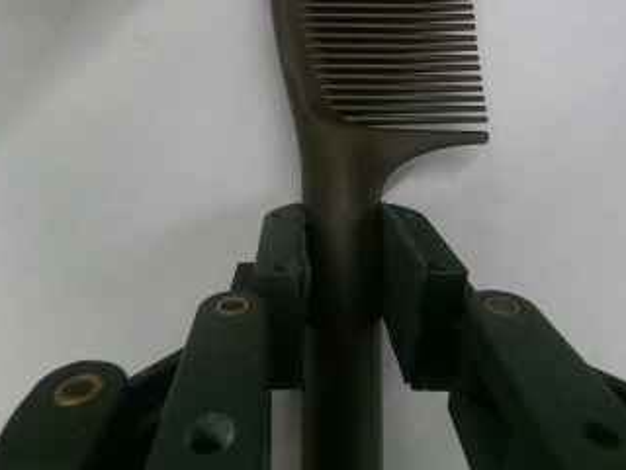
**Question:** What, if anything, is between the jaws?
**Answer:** The jaws are holding a dark comb by its handle.

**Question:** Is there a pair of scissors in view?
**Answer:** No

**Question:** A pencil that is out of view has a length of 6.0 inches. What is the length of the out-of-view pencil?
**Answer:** The pencil is 6.0 inches long.

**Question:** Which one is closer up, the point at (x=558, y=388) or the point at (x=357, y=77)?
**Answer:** the point at (x=558, y=388)

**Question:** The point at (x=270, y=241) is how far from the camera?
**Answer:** 3.2 inches

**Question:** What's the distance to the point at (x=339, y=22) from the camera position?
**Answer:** 3.8 inches

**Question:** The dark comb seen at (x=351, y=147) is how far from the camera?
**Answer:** 3.5 inches

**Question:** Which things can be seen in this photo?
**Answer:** Dark comb, black gripper, white surface

